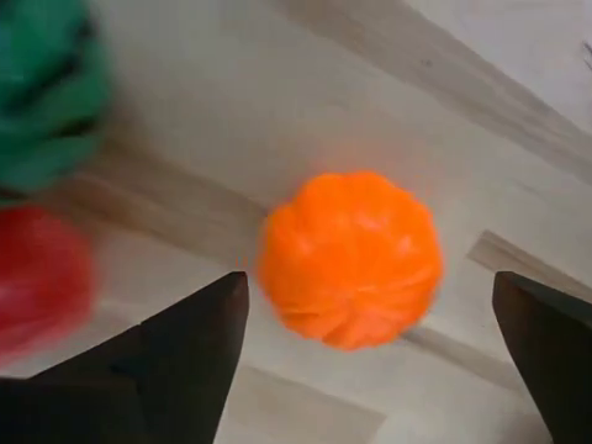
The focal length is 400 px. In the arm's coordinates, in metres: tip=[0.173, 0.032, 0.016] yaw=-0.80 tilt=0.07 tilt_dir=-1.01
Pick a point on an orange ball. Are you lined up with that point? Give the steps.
Orange ball: pixel (350, 260)
Going straight down, the gripper lands at: (383, 286)
Error right in the picture ≈ -0.009 m
Error up in the picture ≈ 0.012 m
Picture right, in the arm's axes = (cos(yaw), sin(yaw)) = (cos(-0.80), sin(-0.80)) = (0.697, -0.717)
Picture up, in the arm's axes = (-sin(yaw), cos(yaw)) = (0.717, 0.697)
Move = error right × picture right + error up × picture up = -0.009 × (0.697, -0.717) + 0.012 × (0.717, 0.697) = (0.002, 0.015) m
New position = tip + move = (0.173, 0.032) + (0.002, 0.015) = (0.175, 0.047) m
Distance to move = √(0.002² + 0.015²) = 0.015 m
Lined up (within 0.02 m)? 0.015 < 0.02, so yes
